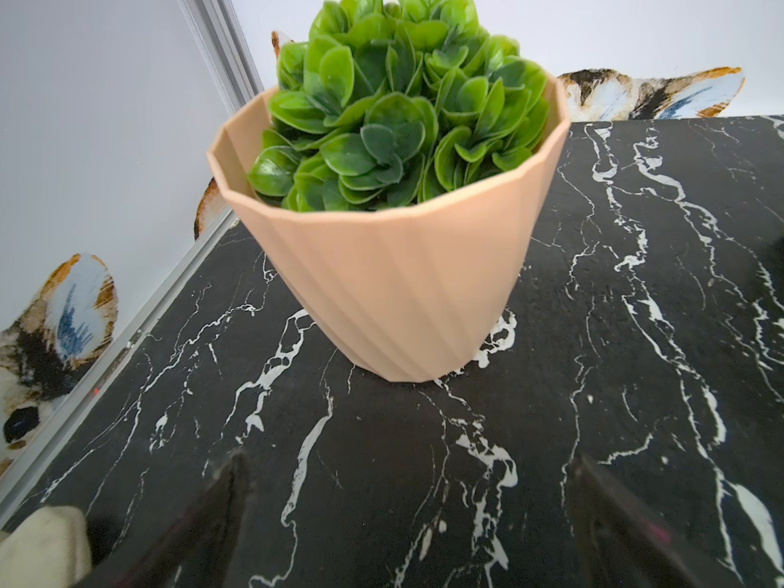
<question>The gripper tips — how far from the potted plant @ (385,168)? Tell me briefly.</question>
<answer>approx 3.7 inches</answer>
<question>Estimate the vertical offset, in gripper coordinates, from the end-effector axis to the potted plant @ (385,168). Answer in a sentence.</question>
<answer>Move 2.7 inches up.</answer>
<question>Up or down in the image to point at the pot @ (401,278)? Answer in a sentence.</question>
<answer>Go up to aim at the pot @ (401,278).</answer>
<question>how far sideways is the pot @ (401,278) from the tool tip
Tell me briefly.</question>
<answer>Just about 0.1 inches to the left.</answer>
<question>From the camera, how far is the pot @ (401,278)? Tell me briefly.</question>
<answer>About 4.2 inches.</answer>
